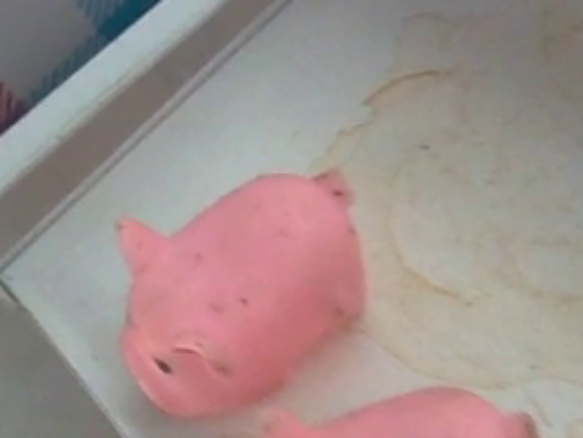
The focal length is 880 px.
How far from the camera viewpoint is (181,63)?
184mm

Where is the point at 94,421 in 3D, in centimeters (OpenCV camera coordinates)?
(-12.3, 12.7, 55.6)

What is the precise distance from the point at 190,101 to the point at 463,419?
0.342 ft

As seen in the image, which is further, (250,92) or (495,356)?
(250,92)

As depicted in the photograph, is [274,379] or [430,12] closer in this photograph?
[274,379]

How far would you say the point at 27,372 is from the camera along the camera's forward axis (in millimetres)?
590

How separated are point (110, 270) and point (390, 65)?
72 millimetres

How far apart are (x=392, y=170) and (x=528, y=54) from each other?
0.036 meters

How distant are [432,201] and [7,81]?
2.024ft

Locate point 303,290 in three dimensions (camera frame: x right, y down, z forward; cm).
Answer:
(0.2, 1.1, 14.0)

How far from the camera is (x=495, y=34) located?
0.582ft

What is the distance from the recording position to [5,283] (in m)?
0.188

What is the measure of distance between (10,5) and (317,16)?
547 millimetres

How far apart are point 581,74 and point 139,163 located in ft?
0.308

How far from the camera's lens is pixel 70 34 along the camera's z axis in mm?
733

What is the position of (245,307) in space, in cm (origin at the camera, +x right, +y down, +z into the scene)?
(-0.7, 1.4, 13.9)

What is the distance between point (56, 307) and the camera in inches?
7.15

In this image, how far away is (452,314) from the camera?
15.3cm

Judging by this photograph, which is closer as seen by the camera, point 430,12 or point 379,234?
point 379,234

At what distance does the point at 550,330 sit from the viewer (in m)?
0.145

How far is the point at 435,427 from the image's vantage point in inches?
4.69
